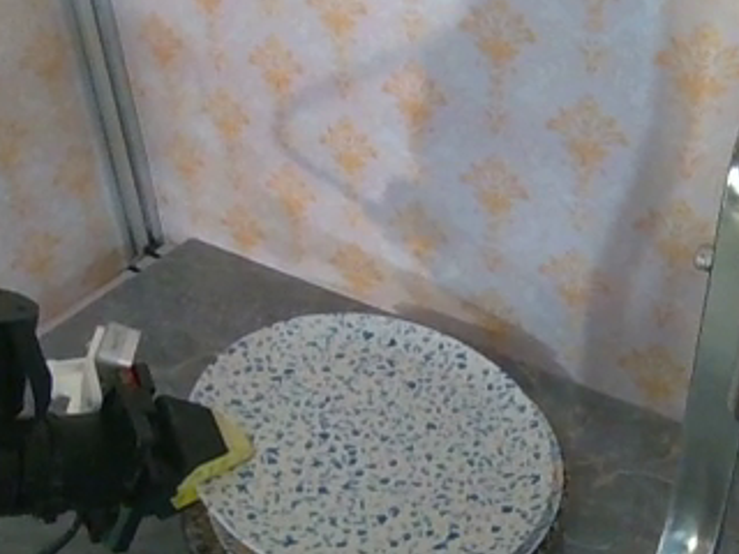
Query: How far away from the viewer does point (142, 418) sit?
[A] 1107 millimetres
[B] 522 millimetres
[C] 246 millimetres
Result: B
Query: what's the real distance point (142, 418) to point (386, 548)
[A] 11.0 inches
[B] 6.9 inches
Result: B
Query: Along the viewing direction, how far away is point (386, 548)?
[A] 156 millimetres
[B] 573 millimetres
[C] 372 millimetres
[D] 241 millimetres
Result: B
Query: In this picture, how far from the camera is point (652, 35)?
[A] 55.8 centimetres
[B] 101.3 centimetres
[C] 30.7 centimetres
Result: A
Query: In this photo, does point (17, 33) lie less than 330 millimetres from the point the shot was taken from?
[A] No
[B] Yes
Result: A
